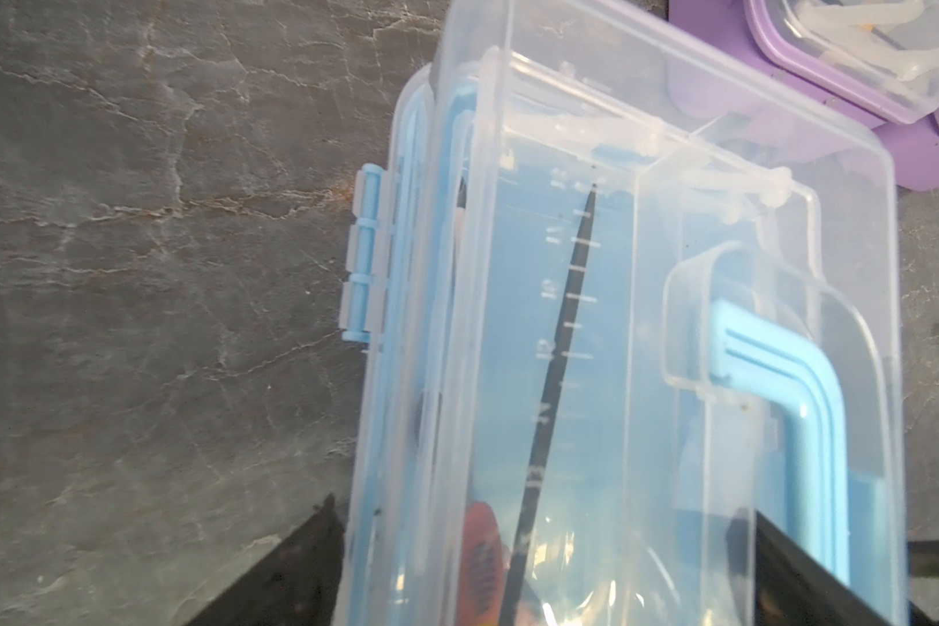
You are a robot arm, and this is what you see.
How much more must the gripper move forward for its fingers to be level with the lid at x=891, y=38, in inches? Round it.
7 inches more.
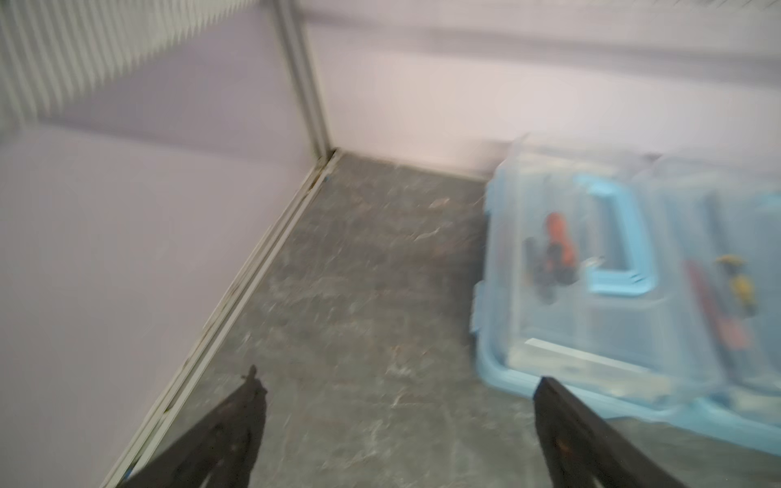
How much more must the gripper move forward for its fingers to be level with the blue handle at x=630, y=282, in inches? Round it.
6 inches more.
